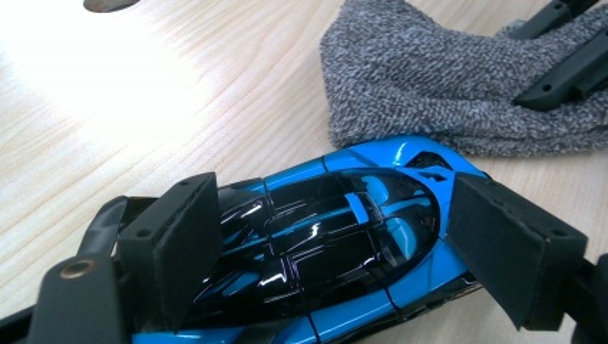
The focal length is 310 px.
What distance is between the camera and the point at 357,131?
5.18 inches

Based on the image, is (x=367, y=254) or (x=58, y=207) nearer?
(x=367, y=254)

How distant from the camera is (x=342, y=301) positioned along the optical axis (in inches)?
3.28

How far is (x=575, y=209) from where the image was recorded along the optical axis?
5.30 inches

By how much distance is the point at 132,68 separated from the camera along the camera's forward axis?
0.203 m

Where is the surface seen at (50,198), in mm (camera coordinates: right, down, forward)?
(-122, 13, 149)

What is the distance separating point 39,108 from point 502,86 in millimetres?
249

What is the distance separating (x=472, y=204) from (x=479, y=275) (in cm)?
1.8

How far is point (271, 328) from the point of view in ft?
0.265

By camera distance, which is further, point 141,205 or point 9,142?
point 9,142

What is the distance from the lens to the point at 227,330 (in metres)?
0.080

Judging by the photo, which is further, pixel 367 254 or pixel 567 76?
pixel 567 76

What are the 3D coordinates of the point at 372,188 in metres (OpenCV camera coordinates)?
(0.022, 0.005, 0.100)

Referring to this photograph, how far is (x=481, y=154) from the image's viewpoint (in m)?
0.149

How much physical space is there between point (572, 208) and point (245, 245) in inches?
5.60

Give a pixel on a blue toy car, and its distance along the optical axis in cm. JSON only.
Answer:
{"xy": [337, 242], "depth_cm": 8.6}

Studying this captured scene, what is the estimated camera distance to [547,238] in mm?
59

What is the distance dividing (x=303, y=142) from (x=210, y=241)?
9.0cm
